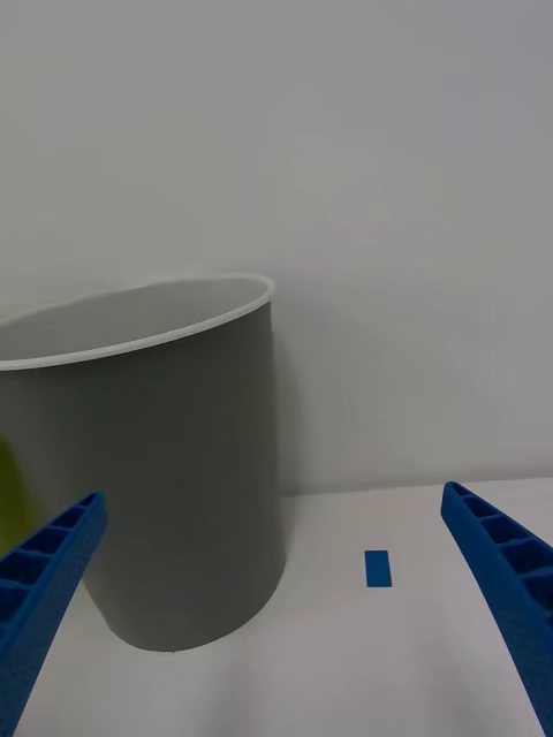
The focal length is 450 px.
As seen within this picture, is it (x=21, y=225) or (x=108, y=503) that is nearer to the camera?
(x=108, y=503)

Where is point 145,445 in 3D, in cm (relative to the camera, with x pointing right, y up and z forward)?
(-6.9, -4.1, 24.3)

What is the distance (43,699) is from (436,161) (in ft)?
1.536

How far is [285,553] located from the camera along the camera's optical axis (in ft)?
1.236

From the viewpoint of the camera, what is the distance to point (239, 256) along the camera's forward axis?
0.373m

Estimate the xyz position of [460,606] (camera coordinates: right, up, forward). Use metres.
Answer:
(0.131, -0.167, 0.316)

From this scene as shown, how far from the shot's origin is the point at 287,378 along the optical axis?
1.366ft

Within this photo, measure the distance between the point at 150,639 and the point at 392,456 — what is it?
26.3cm

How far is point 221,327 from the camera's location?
0.238 metres

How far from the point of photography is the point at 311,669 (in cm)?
28.9

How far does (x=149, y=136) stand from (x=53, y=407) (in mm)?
228

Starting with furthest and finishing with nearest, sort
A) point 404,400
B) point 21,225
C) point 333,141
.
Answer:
point 404,400
point 21,225
point 333,141

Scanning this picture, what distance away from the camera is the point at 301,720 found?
261 millimetres

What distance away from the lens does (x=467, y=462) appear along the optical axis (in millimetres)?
442

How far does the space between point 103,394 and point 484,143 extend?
32.4 cm

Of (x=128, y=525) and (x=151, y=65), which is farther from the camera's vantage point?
(x=151, y=65)

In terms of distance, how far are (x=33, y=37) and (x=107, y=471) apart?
32.2cm

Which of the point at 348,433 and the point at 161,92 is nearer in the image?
the point at 161,92

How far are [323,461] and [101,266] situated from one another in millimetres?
272

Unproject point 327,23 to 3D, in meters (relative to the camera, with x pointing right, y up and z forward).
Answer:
(0.037, 0.243, 0.313)

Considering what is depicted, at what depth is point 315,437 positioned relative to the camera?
0.440 meters

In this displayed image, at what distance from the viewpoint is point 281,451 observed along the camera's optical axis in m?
0.449

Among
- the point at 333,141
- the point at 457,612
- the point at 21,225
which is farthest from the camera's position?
the point at 21,225
